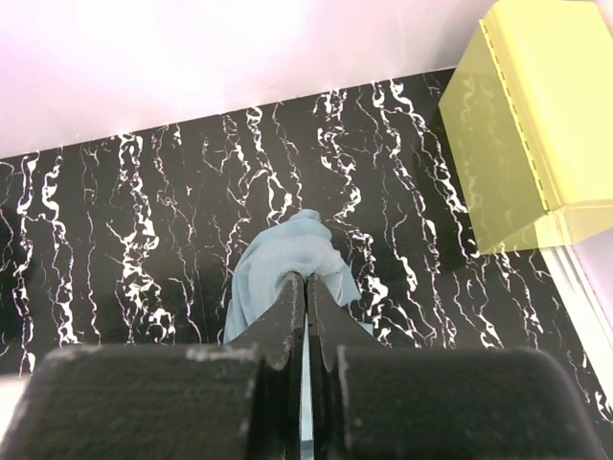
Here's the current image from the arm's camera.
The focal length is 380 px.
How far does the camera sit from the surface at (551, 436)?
about 1.2 in
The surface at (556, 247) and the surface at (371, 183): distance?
about 11.8 in
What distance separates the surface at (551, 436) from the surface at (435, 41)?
about 27.1 in
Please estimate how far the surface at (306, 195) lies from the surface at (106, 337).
about 13.9 in
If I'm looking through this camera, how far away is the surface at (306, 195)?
about 23.3 in
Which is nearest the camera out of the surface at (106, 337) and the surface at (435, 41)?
the surface at (106, 337)
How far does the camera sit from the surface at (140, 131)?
about 24.8 in
